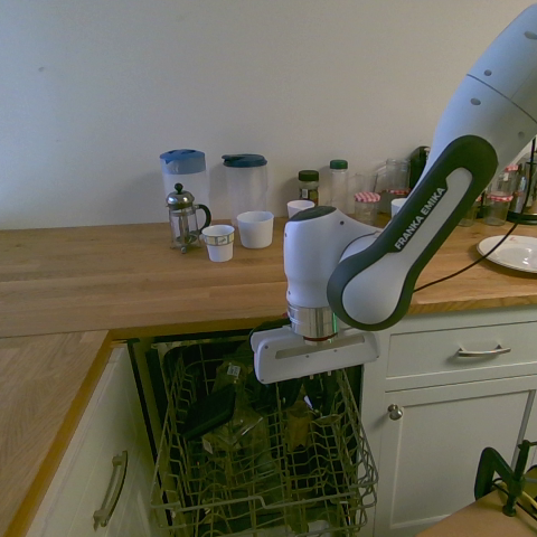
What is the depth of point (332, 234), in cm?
59.5
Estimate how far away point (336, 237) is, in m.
0.599
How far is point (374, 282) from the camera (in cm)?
50.0
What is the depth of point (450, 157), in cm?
47.0
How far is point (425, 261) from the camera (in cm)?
49.6
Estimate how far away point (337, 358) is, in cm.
68.5
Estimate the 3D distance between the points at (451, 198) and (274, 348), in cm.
33.0
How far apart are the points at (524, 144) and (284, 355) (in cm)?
41.9
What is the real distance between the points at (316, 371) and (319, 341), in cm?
6.1
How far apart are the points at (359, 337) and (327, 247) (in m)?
0.171
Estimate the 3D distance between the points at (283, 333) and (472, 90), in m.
0.401
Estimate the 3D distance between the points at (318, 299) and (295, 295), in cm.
3.4
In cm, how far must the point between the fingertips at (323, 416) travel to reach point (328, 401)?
4.0
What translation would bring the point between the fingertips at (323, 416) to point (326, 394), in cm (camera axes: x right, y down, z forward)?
0.3, -4.5, -2.7
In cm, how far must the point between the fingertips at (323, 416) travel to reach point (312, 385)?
7.6
